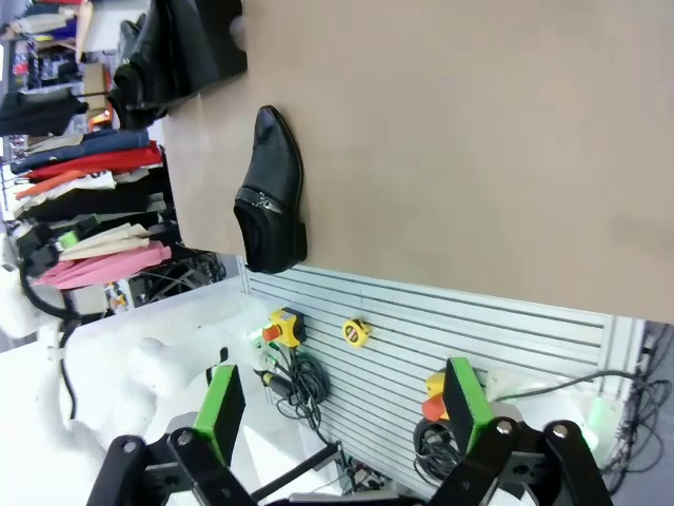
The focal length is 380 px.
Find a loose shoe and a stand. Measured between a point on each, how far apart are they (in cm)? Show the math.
Loose shoe: at (272, 194), depth: about 58.3 cm
Stand: at (205, 43), depth: about 58.1 cm
Difference in the image plane: about 31.7 cm
Depth difference = 58.3 - 58.1 = 0.2 cm
Distance = sqrt(difference in the image plane^2 + depth difference^2) = sqrt(31.7^2 + 0.2^2) = 31.7 cm
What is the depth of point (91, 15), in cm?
237.2
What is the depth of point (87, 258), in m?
1.66
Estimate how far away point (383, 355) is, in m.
0.79
